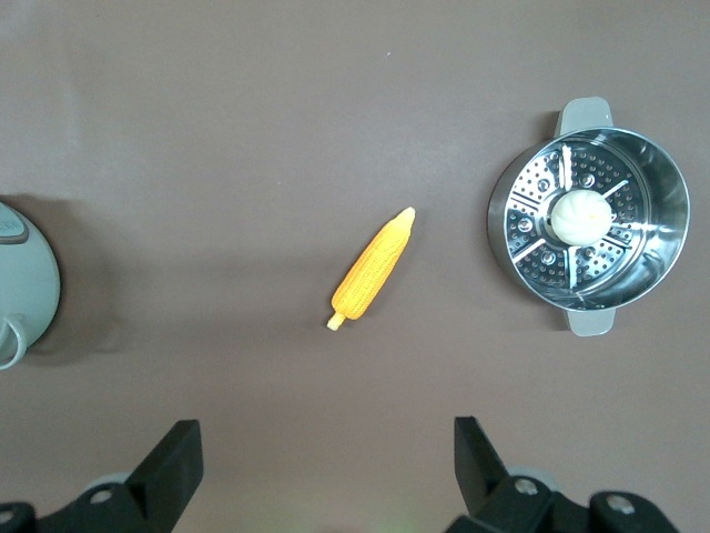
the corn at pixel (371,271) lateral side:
right
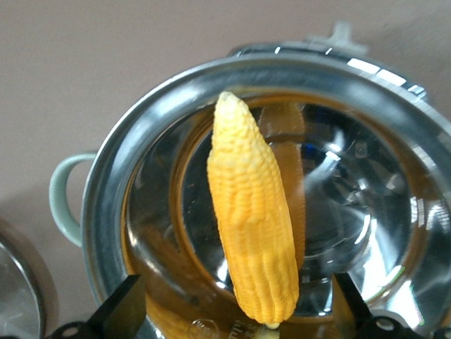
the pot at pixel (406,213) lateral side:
right
